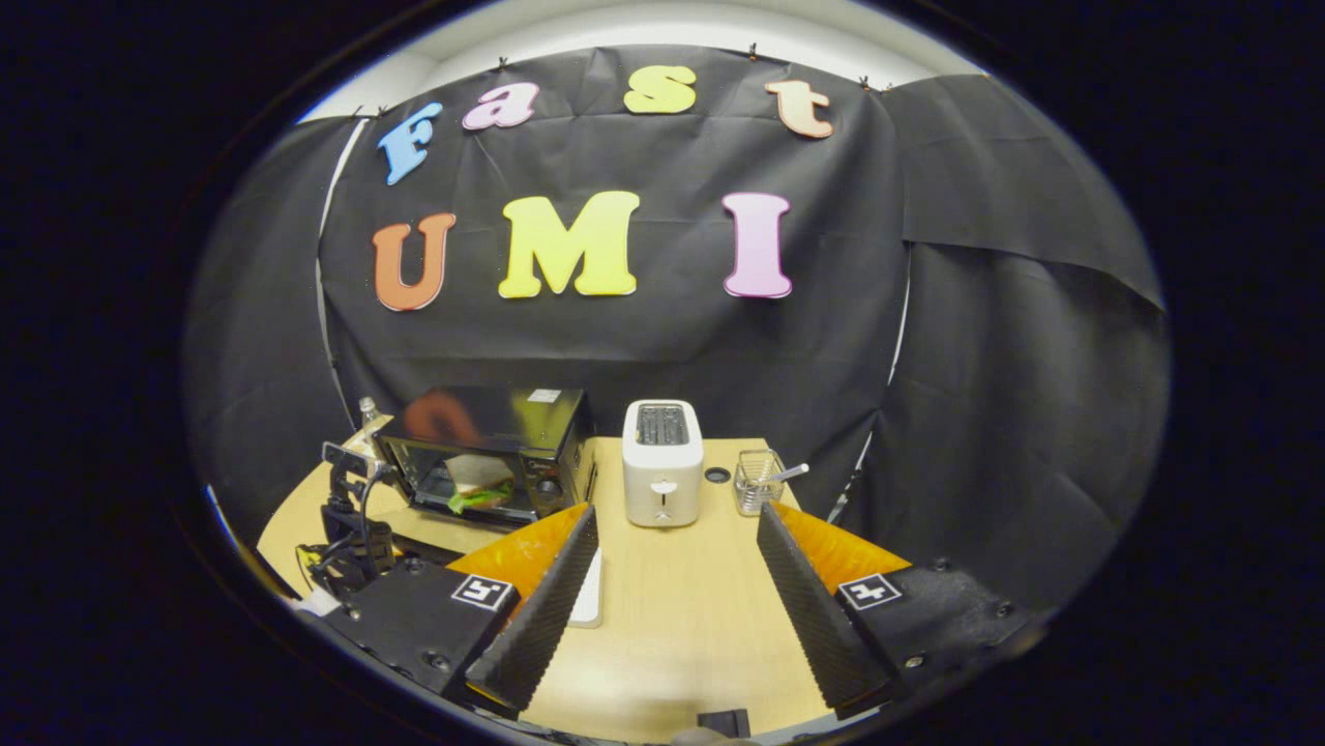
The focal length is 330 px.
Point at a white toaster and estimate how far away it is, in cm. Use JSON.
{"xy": [659, 431], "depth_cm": 49.5}
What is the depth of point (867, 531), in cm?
78.0
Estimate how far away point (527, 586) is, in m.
0.074
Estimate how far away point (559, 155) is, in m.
0.629
